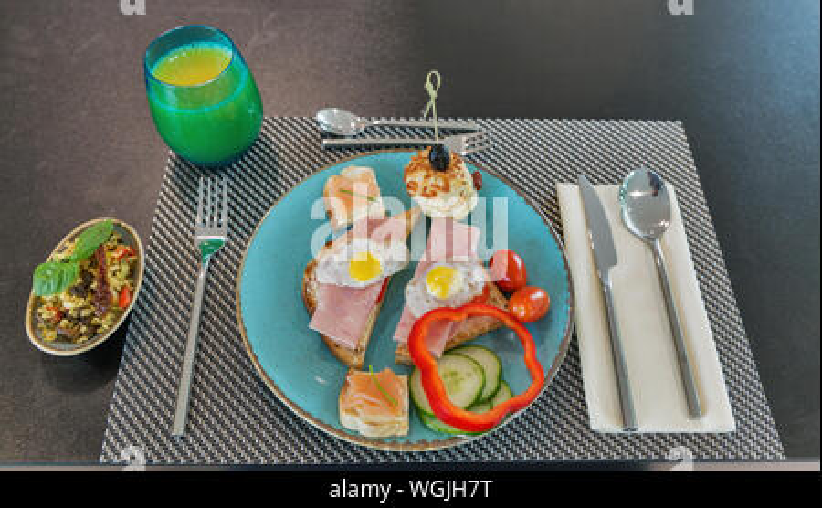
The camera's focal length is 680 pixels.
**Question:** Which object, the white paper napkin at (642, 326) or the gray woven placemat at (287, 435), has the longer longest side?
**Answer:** The gray woven placemat.

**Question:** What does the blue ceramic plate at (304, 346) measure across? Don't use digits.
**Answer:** Twenty-four centimetres.

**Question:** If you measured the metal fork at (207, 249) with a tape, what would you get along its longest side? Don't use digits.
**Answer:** Twenty-one centimetres.

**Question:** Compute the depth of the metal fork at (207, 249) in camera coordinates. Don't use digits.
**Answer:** Fifty-two centimetres.

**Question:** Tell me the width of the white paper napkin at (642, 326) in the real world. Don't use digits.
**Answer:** Nine centimetres.

